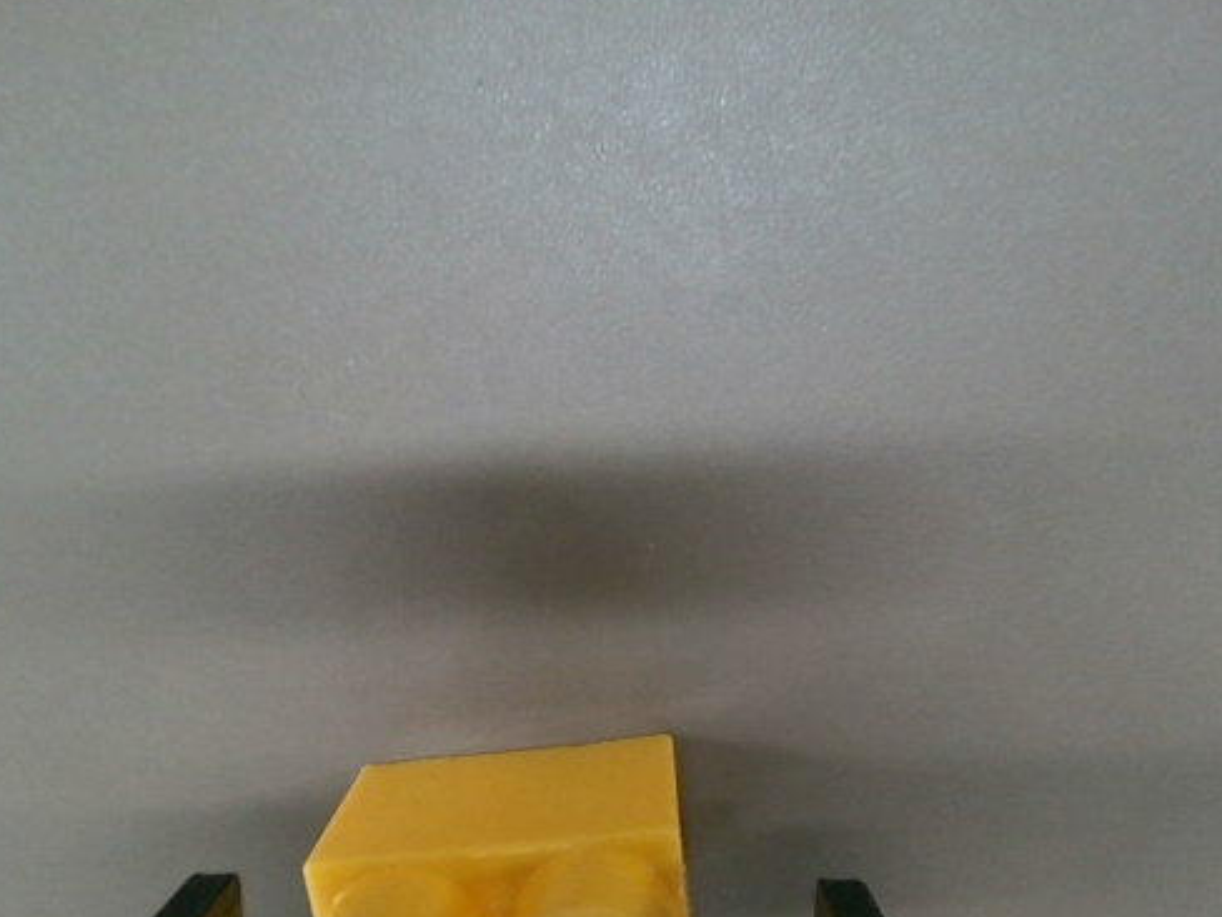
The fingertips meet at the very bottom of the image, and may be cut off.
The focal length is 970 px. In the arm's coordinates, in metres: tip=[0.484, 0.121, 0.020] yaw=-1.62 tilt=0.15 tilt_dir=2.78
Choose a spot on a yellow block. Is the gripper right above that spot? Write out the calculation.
Yellow block: at (512, 885)
Going straight down, the gripper lands at: (532, 901)
Error right in the image ≈ -0.001 m
Error up in the image ≈ 0.009 m
Image right, in the arm's axes = (cos(yaw), sin(yaw)) = (cos(-1.62), sin(-1.62)) = (-0.049, -0.999)
Image up, in the arm's axes = (-sin(yaw), cos(yaw)) = (0.999, -0.049)
Move = error right × image right + error up × image up = -0.001 × (-0.049, -0.999) + 0.009 × (0.999, -0.049) = (0.009, 0.001) m
New position = tip + move = (0.484, 0.121) + (0.009, 0.001) = (0.493, 0.122) m
Length of the move = √(0.009² + 0.001²) = 0.009 m
Lined up (within 0.02 m)? 0.009 < 0.02, so yes
